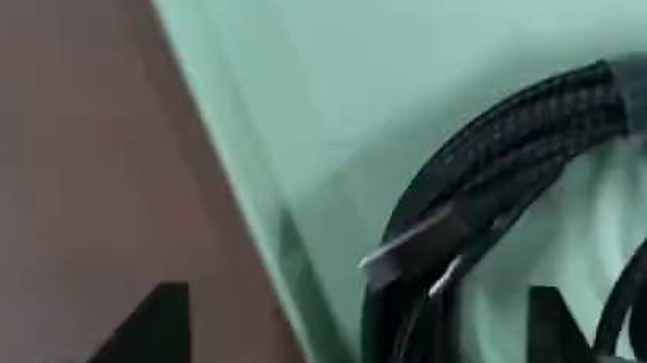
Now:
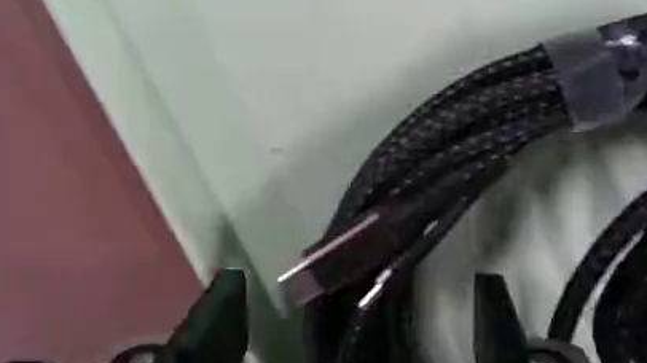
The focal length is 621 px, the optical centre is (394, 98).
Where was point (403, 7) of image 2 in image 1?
[467, 20]
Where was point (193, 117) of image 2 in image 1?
[265, 108]
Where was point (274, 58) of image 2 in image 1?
[347, 58]
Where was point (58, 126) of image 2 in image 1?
[134, 109]
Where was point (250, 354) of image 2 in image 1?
[302, 334]
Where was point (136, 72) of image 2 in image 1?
[217, 62]
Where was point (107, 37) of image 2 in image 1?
[195, 27]
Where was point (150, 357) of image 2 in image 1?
on the gripper
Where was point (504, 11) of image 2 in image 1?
[553, 31]
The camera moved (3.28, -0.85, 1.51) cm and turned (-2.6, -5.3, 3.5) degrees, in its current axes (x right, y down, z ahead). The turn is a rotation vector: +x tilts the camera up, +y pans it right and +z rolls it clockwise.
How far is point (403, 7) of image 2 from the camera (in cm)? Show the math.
In image 1: (467, 20)
Lens distortion: small
Corrected for the turn = (467, 20) rotated by (2.6, 5.3, -3.5) degrees = (521, -16)
Shift in x = 521 − 403 = 118 px
Pixels from centre = 521 − 394 = 127 px
Depth = (focal length × move right − pixels from centre × move ahead) ÷ shift = (621 × 3.28 − 127 × 1.51) ÷ 118 = (2036.88 − 191.77) ÷ 118 = 1845.11 ÷ 118 = 15.6 cm
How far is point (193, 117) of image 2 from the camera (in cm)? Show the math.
In image 1: (265, 108)
Lens distortion: small
Corrected for the turn = (265, 108) rotated by (2.6, 5.3, -3.5) degrees = (324, 86)
Shift in x = 324 − 193 = 131 px
Pixels from centre = 324 − 394 = -70 px
Depth = (focal length × move right − pixels from centre × move ahead) ÷ shift = (621 × 3.28 − (-70) × 1.51) ÷ 131 = (2036.88 − (-105.7)) ÷ 131 = 2142.58 ÷ 131 = 16.4 cm
